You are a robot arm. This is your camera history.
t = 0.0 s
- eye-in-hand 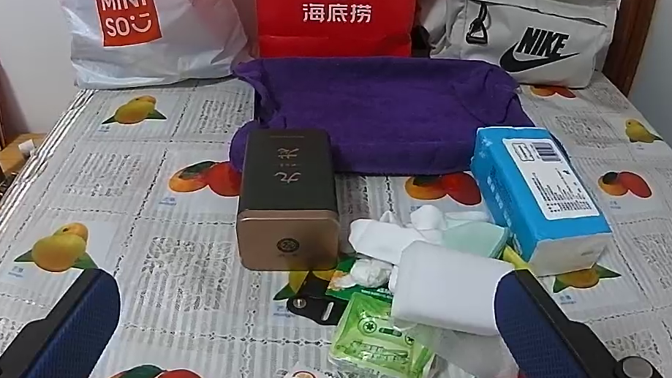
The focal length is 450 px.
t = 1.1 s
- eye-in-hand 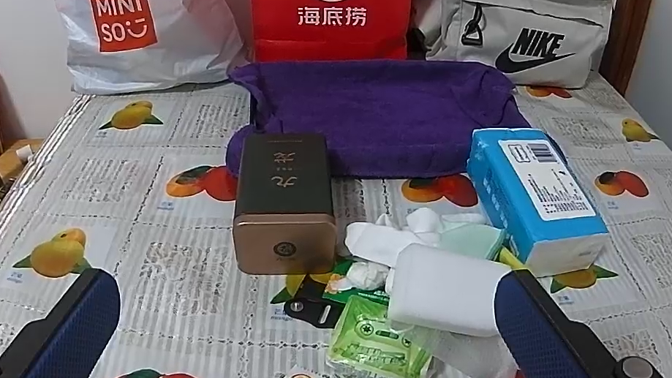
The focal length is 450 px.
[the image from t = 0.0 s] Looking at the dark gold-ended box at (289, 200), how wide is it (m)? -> approximately 0.078 m
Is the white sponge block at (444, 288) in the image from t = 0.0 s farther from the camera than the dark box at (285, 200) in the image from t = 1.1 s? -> no
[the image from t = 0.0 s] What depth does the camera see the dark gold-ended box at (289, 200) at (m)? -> approximately 0.350 m
